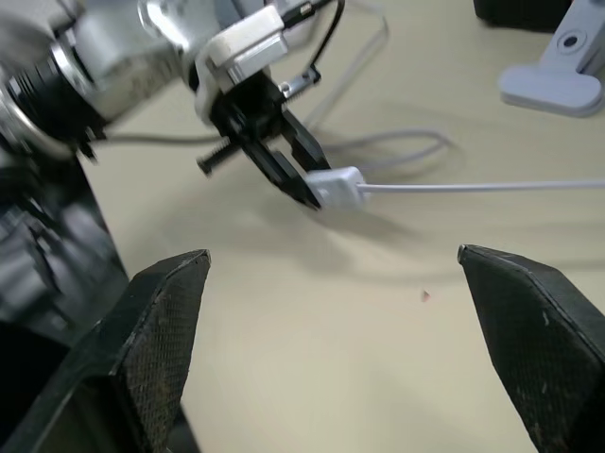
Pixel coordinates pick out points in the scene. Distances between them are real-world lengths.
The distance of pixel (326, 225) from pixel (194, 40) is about 15.5 cm.
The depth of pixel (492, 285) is 8.5 cm.
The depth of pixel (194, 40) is 23.4 cm.
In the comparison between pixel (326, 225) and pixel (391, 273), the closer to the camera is pixel (391, 273).
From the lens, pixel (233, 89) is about 25.3 cm away.
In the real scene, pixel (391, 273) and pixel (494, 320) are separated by 15.5 cm, point to point.
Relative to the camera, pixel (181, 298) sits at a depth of 8.1 cm.
